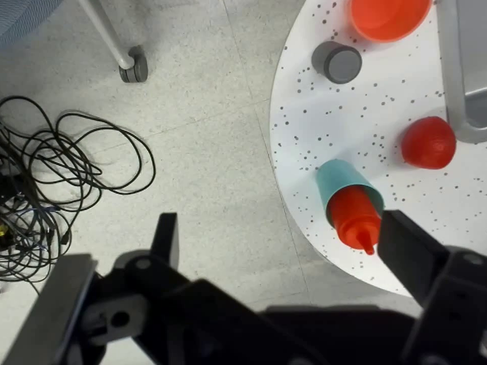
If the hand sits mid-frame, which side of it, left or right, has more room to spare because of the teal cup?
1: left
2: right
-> 1
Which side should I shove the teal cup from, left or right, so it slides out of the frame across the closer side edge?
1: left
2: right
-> 1
